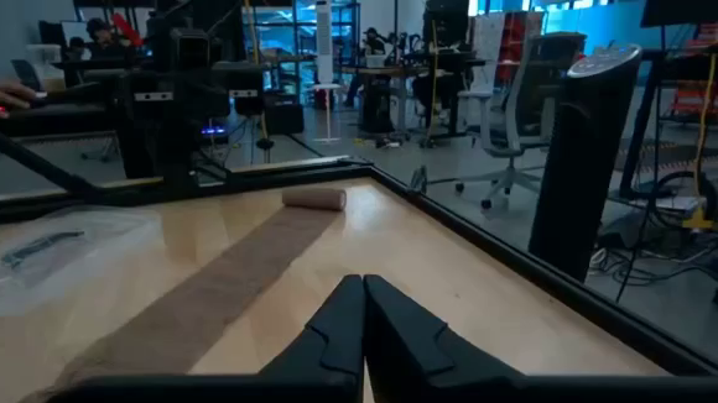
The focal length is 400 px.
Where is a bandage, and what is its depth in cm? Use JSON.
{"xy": [212, 291], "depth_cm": 43.6}
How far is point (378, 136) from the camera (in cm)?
470.3
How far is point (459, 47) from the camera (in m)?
4.109
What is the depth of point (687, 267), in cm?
191.2
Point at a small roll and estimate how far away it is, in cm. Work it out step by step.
Position in the image: (312, 199)
Opposite edges: (282, 200), (346, 200)
Apparent span = 346 - 282 = 64 px
True span ≈ 11.0 cm
Distance from the camera = focal length * true span / apparent span = 400 * 11.0 / 64 = 68.8 cm
